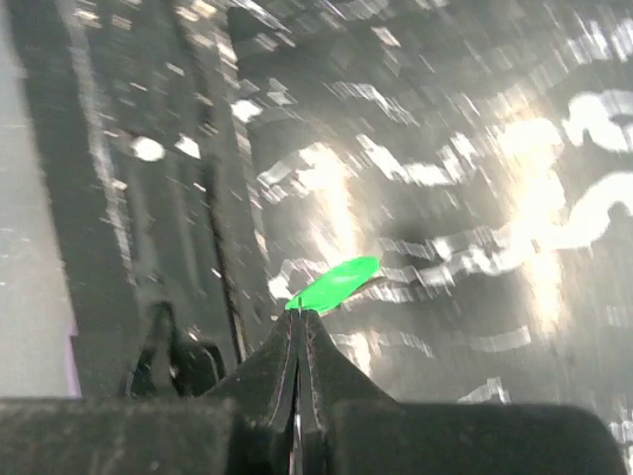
(1) Quick check: how far is point (315,364) from point (523,216)? Measure in centimeters. Format: JSON
Solution: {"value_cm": 18}
(2) From the camera's viewpoint, is point (315,364) closer in than point (463,11)? Format: JSON
Solution: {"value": true}
(3) i need the depth for point (523,216)
Measure in centimeters. Format: JSON
Solution: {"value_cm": 24}
(4) Estimate the distance from the camera to point (554,62). Measure in centimeters. Format: JSON
Solution: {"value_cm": 23}
(5) Is point (331,20) more in the foreground than point (131,124)? Format: JSON
Solution: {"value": true}
(6) So is point (57,353) further from the camera than 10 cm, would you say? Format: JSON
Solution: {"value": true}
(7) Measure how far point (463,11) and point (131,124) are from each other. Measure in centimeters. Format: JSON
Solution: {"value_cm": 20}
